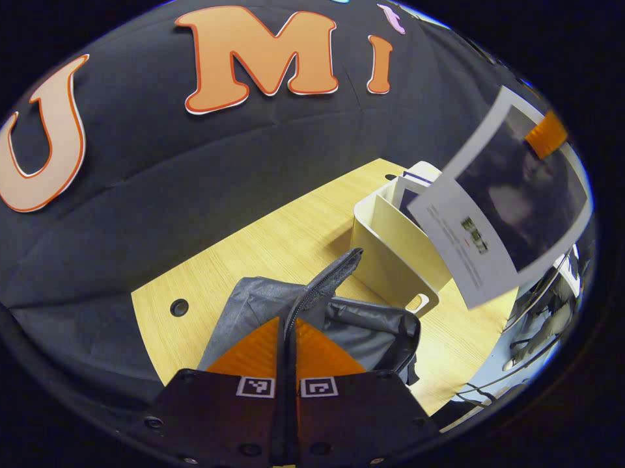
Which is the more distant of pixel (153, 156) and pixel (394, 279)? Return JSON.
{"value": "pixel (394, 279)"}

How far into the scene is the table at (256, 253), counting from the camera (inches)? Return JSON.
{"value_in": 21.4}

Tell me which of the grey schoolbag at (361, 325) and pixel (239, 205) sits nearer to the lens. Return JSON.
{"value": "grey schoolbag at (361, 325)"}

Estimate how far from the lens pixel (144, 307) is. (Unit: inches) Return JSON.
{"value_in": 15.8}

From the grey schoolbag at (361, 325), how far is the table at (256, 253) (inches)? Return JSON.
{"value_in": 13.3}

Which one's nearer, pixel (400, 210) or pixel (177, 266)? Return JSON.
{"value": "pixel (400, 210)"}

